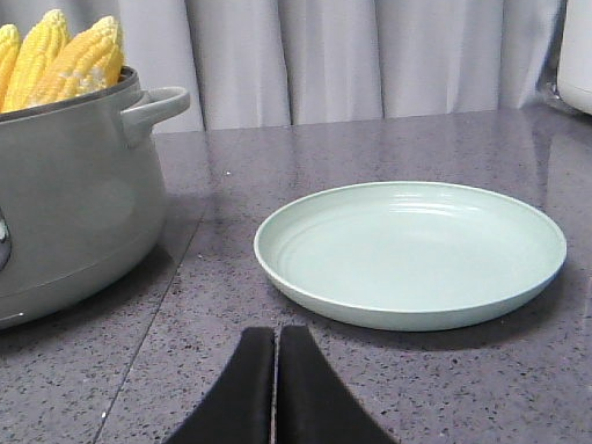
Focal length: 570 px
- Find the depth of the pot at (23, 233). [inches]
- Looks like 12.4 in.
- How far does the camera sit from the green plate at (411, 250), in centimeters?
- It's about 40.7 cm away.
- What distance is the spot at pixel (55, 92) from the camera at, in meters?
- 0.372 m or so.
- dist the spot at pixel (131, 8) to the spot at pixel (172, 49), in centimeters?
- That's roughly 7.1 cm.
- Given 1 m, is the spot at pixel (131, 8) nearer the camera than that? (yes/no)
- Yes
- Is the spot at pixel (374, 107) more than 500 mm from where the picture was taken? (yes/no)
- Yes
